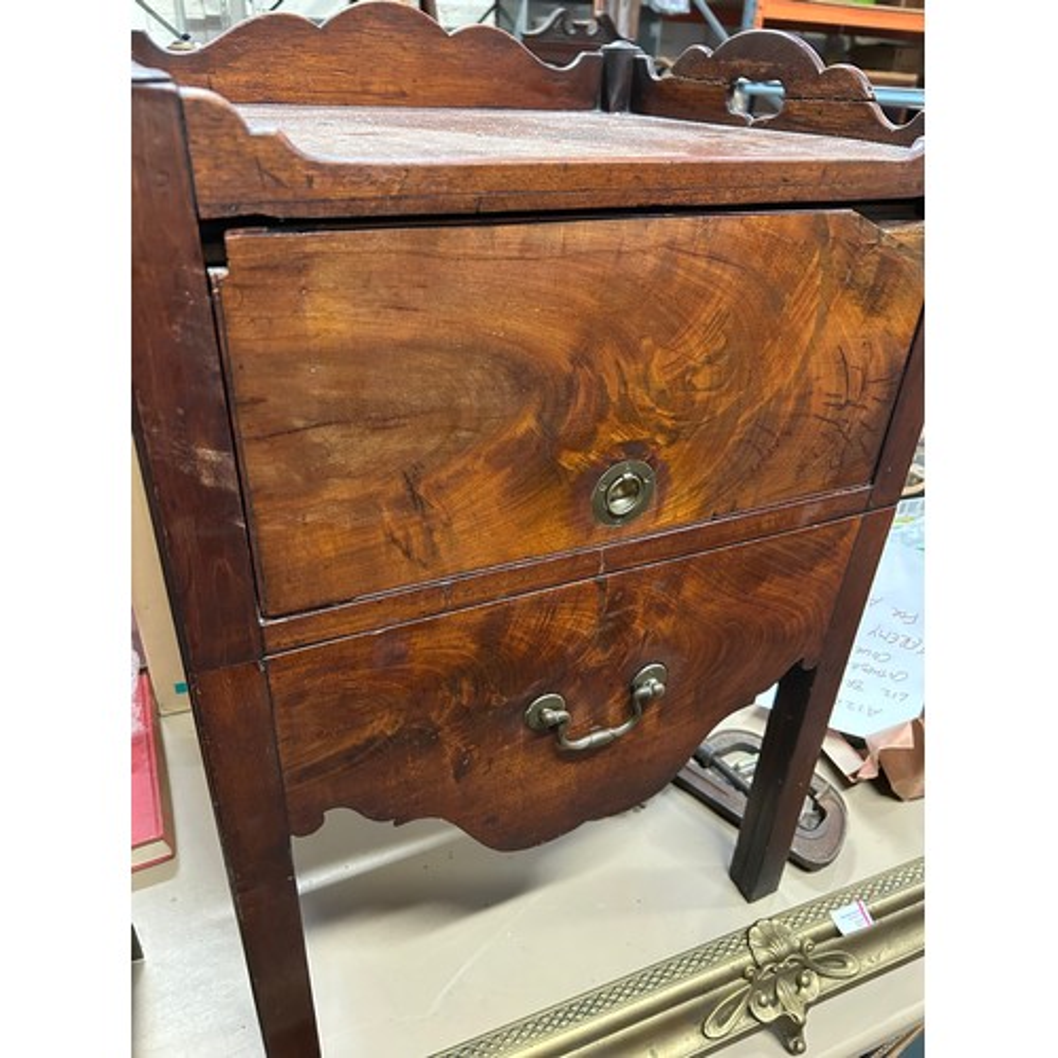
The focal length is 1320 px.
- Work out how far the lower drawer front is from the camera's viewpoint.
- Approximately 0.960 m
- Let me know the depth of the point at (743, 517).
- Approximately 0.985 m
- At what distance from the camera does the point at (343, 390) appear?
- Approximately 0.800 m
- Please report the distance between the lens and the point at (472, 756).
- Approximately 0.990 m
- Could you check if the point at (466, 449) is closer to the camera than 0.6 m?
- No
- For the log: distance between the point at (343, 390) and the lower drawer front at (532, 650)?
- Approximately 0.262 m
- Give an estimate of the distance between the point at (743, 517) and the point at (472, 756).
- Approximately 0.270 m
